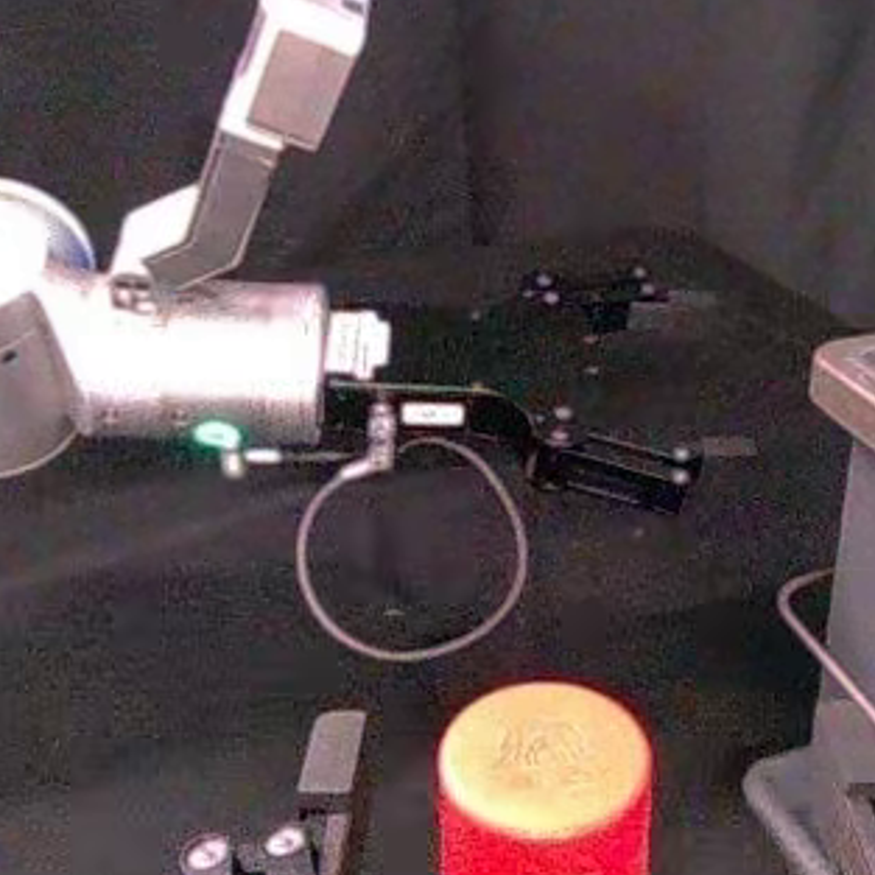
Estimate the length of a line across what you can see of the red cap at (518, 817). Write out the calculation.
Physical span ≈ 2.8 cm
Edge pixels: (437, 817), (649, 817)
Span in the image = 649 - 437 = 212 px
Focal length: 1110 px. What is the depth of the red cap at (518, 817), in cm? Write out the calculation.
Depth = focal length * physical span / span in the image = 1110 * 2.8 / 212 = 14.7 cm
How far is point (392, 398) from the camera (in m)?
0.38
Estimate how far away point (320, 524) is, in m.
0.50
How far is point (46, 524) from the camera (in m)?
0.50
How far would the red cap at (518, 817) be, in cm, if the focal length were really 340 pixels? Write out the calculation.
Depth = focal length * physical span / span in the image = 340 * 2.8 / 212 = 4.5 cm
